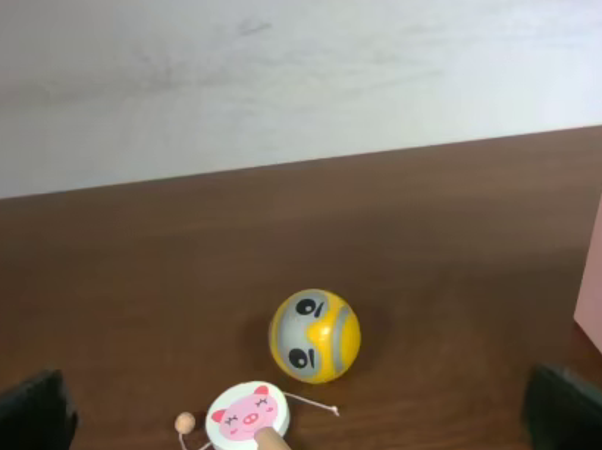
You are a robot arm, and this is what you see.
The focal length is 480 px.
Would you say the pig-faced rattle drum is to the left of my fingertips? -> Yes.
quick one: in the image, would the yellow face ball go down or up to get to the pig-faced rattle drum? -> down
